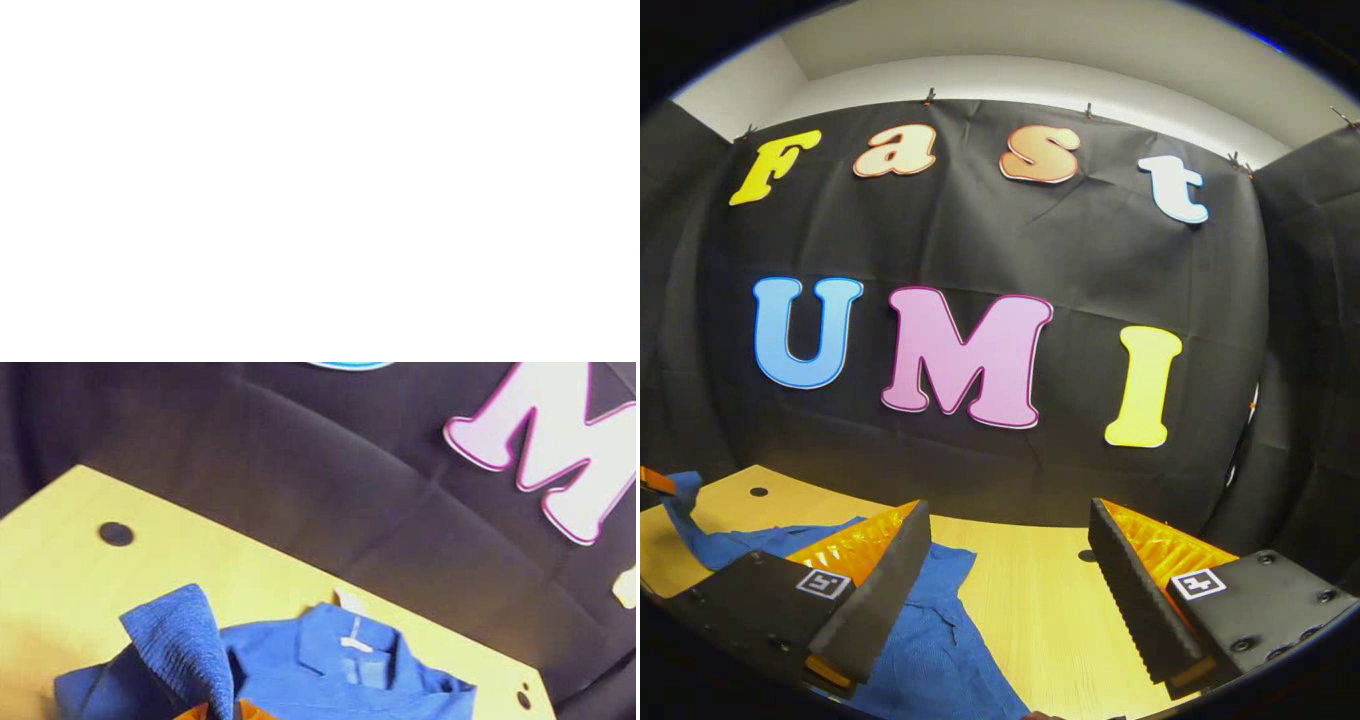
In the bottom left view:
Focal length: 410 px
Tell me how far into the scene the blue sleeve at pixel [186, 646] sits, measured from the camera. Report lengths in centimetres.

16.1

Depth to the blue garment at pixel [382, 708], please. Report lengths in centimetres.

47.1

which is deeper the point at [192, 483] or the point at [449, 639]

point at [449, 639]

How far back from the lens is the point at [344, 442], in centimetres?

56.5

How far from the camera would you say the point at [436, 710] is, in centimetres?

51.1

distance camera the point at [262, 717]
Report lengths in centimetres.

12.4

